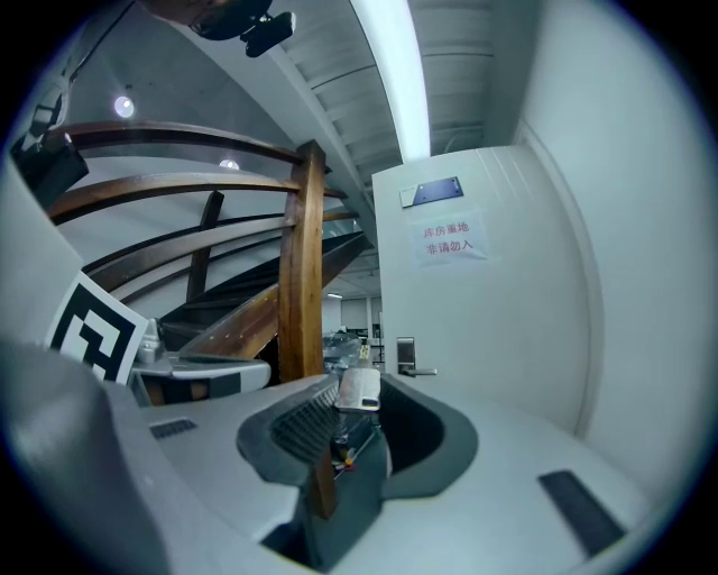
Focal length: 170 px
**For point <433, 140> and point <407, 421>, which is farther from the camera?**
Point <433, 140>

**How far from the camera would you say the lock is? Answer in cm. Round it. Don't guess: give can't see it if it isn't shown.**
Roughly 63 centimetres

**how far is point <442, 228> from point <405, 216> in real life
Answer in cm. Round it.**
Roughly 17 centimetres

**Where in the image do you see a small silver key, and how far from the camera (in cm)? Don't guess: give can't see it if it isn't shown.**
can't see it

